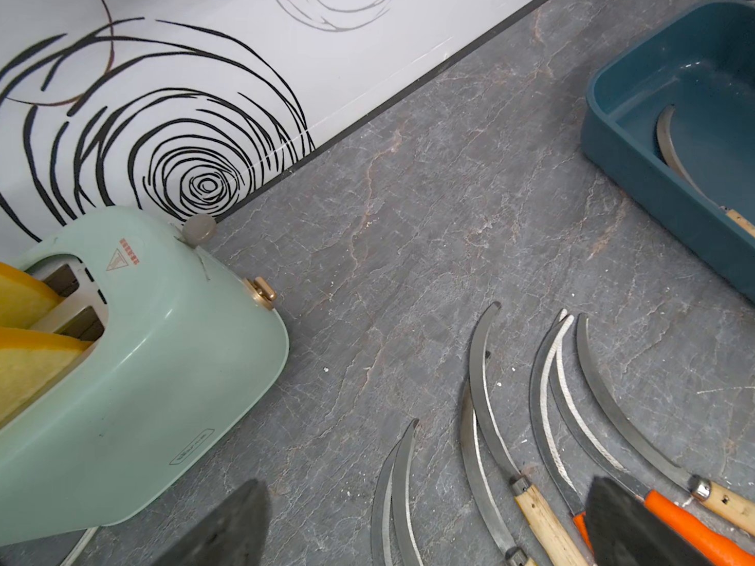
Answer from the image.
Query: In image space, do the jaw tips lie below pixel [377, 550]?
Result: No.
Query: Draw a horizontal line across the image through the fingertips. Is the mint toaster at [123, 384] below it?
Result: No.
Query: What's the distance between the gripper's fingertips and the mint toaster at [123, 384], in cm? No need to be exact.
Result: Close to 22 cm.
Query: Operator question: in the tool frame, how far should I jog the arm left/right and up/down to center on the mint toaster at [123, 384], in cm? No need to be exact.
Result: Shift 19 cm to the left and 5 cm down.
